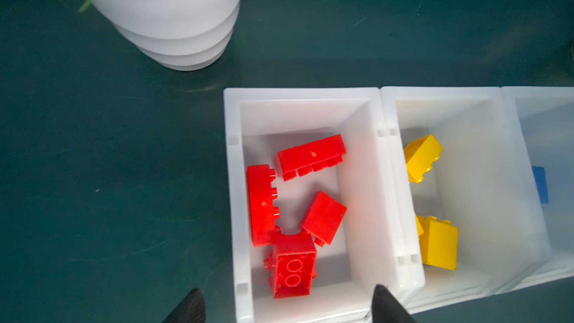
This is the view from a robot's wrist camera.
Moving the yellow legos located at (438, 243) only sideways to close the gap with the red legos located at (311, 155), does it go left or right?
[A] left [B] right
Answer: [A] left
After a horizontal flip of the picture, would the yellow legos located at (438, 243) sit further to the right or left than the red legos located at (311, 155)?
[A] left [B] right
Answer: [A] left
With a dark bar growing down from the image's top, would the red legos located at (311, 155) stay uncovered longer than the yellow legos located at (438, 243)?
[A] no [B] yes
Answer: [A] no
